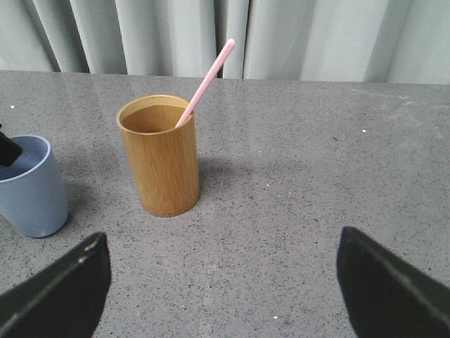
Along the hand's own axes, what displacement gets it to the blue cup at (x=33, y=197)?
20.0 cm left, 9.1 cm down, 22.5 cm forward
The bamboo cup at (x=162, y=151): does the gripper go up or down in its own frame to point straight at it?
down
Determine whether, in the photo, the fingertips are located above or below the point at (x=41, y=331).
above
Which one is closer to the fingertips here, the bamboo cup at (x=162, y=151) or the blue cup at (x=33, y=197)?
bamboo cup
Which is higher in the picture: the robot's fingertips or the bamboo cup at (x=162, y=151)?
the bamboo cup at (x=162, y=151)
